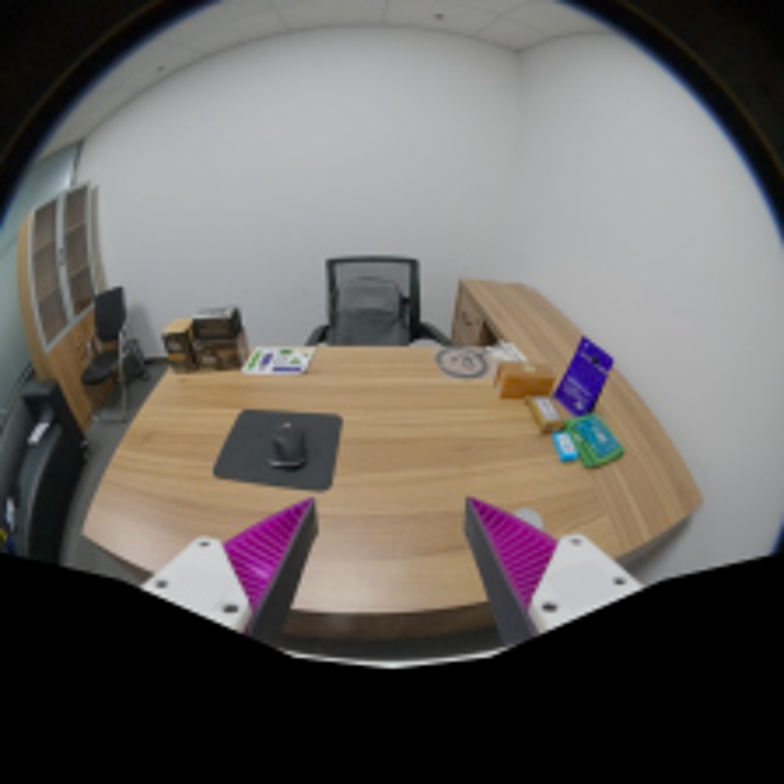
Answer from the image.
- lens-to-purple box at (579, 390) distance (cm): 71.7
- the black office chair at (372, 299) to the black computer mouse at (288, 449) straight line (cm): 85.8
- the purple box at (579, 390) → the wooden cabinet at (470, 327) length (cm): 79.6
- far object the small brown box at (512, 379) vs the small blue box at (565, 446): small brown box
